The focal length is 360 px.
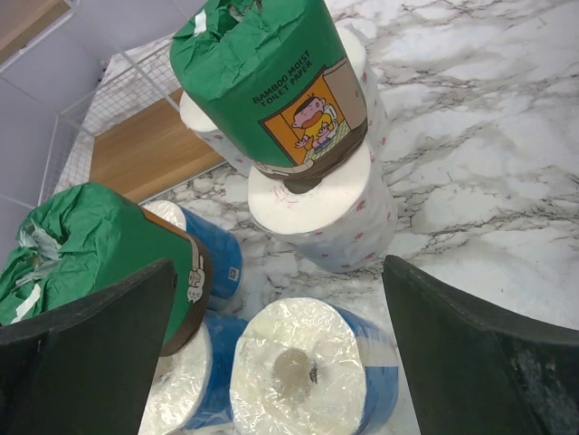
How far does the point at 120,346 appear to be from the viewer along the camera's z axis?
0.329ft

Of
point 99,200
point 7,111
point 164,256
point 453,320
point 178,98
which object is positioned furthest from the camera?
point 7,111

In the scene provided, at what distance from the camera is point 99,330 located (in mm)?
90

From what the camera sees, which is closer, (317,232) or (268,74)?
(268,74)

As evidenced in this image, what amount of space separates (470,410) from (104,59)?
98.7cm

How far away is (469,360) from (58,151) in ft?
2.866

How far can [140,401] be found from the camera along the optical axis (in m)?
0.112

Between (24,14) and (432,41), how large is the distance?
0.436m

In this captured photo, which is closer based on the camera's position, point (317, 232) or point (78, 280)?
point (78, 280)

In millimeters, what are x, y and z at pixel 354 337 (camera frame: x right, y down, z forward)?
(42, 80, 240)

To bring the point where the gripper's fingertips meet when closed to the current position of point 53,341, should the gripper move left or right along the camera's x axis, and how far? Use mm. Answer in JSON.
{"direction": "left", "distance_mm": 43}

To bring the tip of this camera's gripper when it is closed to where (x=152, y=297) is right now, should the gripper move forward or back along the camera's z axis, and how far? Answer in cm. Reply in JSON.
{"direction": "back", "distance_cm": 2.6}

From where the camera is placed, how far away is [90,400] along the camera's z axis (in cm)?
8.5

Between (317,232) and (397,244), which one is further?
(397,244)

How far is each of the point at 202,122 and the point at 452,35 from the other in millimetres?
312

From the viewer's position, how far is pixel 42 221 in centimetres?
24.8

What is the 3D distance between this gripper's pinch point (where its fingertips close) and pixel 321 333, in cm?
12.1

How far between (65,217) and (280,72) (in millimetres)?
175

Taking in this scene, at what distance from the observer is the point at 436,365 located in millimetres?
94

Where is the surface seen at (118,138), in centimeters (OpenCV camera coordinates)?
(-31.3, -14.6, 63.5)

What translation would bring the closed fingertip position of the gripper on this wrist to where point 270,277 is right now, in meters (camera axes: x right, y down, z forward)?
(-0.018, 0.047, 0.258)

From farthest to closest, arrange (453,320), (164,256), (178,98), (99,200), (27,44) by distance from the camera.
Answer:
(178,98)
(27,44)
(164,256)
(99,200)
(453,320)

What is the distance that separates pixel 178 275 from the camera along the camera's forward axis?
272mm

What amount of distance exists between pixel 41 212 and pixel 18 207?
55.7 centimetres

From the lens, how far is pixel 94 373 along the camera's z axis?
3.43 inches

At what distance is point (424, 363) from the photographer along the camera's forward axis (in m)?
0.103

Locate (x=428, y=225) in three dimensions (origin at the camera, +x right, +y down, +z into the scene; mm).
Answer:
(135, 6, 350)
